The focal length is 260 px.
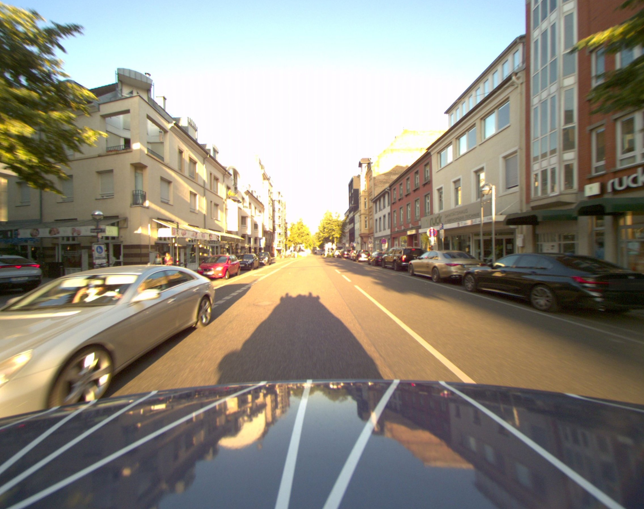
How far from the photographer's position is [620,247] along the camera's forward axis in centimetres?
901

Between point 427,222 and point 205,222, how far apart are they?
741 inches

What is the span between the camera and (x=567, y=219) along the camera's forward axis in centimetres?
1023

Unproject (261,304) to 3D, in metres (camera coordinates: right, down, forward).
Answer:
(-1.91, 1.56, 7.97)

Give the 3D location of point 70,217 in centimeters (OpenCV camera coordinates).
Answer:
(-1571, -232, 1527)

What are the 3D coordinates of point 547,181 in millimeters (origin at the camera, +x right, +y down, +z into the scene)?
(10201, -3304, 12199)

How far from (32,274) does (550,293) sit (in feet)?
57.5

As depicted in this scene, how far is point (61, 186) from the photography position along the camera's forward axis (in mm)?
5546

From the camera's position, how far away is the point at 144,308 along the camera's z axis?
331cm

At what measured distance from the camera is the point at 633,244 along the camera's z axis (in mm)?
8672

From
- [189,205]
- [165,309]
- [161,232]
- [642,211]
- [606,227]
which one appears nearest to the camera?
[165,309]

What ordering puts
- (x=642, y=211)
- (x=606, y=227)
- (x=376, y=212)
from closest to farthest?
1. (x=642, y=211)
2. (x=606, y=227)
3. (x=376, y=212)

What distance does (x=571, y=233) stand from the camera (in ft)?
35.0

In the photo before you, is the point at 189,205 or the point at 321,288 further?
the point at 189,205

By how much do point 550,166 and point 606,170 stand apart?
183cm

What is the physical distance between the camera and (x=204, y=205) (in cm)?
2260

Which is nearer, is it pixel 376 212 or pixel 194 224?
pixel 194 224

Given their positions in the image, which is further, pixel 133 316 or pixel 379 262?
pixel 379 262

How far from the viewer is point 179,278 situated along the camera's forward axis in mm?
4842

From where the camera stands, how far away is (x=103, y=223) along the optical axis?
13647mm

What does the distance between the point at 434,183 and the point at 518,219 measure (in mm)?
11574

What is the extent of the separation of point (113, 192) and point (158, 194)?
7.38 ft

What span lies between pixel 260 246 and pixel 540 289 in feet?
142
